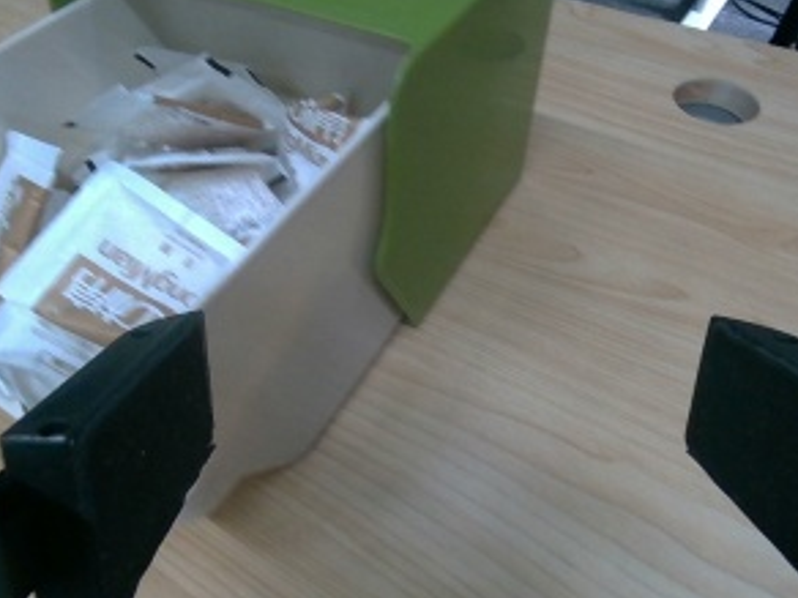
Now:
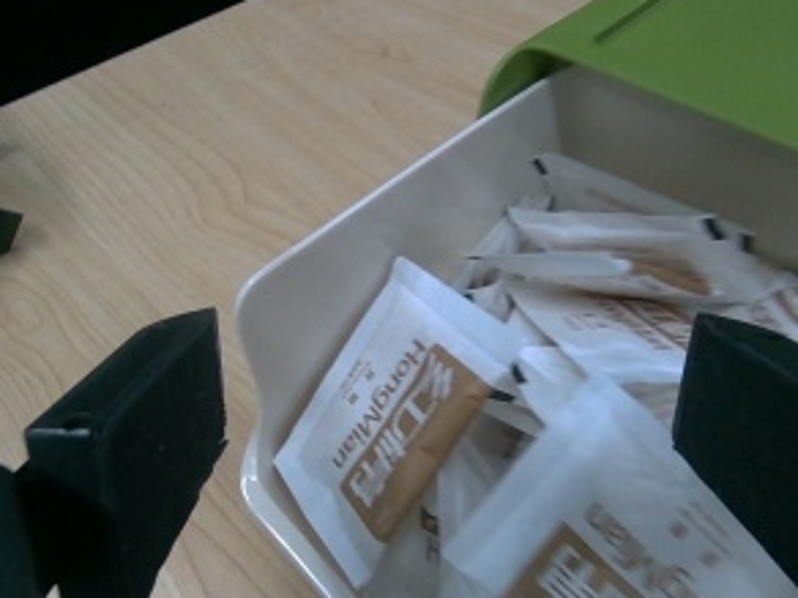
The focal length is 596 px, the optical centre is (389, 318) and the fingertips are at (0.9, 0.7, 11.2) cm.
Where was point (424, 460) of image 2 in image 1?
[9, 253]
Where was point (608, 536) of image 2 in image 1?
[116, 260]
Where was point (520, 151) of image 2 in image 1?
[119, 47]
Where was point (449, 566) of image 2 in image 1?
[1, 298]
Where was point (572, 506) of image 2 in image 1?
[87, 243]
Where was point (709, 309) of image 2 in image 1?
[262, 138]
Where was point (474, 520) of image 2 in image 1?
[19, 265]
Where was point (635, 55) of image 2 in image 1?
out of view
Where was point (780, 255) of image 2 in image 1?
[299, 88]
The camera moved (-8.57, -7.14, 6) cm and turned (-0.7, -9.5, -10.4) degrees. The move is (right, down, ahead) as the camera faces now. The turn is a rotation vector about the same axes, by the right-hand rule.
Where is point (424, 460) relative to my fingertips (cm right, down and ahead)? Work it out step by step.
In image 1: (9, 253)
Lens distortion: small
Corrected for the turn = (9, 253) rotated by (0.7, 9.5, 10.4) degrees = (151, 198)
Disparity in x = 151 - 424 = -273 px
Pixels from centre = 151 - 389 = -238 px
Depth = (focal length * move right - pixels from centre * move ahead) / disparity = (596 * (-8.57) - (-238) * 6) / (-273) = (-5107.72 - (-1428)) / (-273) = -3679.72 / (-273) = 13.5 cm
Right of the camera = (x - centre x) * depth / focal length = (424 - 389) * 13.5 / 596 = 0.8 cm
Down from the camera = (y - centre y) * depth / focal length = (460 - 318) * 13.5 / 596 = 3.2 cm
From the fingertips = (right, down, depth) - fingertips = (0.8, 3.2, 13.5) - (0.9, 0.7, 11.2) = (-0.1, 2.5, 2.3) cm
Between the fingers? no
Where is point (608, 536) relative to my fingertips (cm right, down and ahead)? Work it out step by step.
In image 1: (116, 260)
Lens distortion: small
Corrected for the turn = (116, 260) rotated by (0.7, 9.5, 10.4) degrees = (242, 219)
Disparity in x = 242 - 608 = -366 px
Pixels from centre = 242 - 389 = -147 px
Depth = (focal length * move right - pixels from centre * move ahead) / disparity = (596 * (-8.57) - (-147) * 6) / (-366) = (-5107.72 - (-882)) / (-366) = -4225.72 / (-366) = 11.5 cm
Right of the camera = (x - centre x) * depth / focal length = (608 - 389) * 11.5 / 596 = 4.2 cm
Down from the camera = (y - centre y) * depth / focal length = (536 - 318) * 11.5 / 596 = 4.2 cm
From the fingertips = (right, down, depth) - fingertips = (4.2, 4.2, 11.5) - (0.9, 0.7, 11.2) = (3.3, 3.5, 0.3) cm
Between the fingers? no
